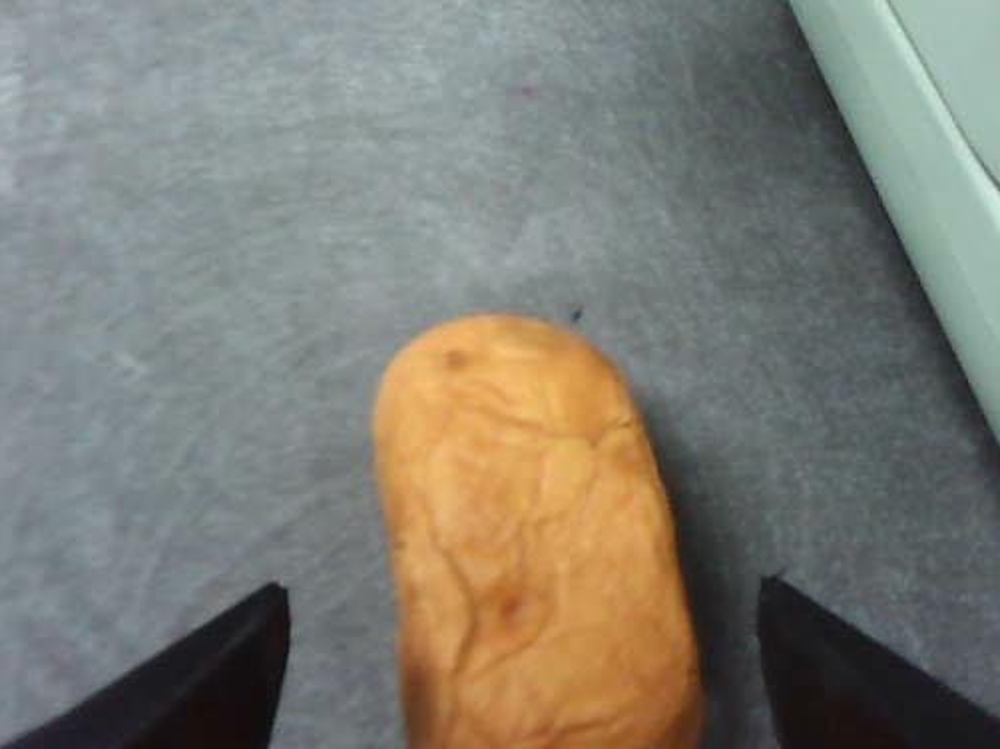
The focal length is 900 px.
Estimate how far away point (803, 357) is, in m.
0.201
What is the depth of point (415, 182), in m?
0.222
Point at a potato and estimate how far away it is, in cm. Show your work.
Position in the image: (542, 642)
Edges: (399, 601), (675, 564)
Apparent size = √((675 − 399)² + (601 − 564)²) = 278 px
Real size ≈ 4.3 cm
Depth = focal length × real size ÷ apparent size = 900 × 4.3 ÷ 278 = 13.9 cm
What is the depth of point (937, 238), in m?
0.170
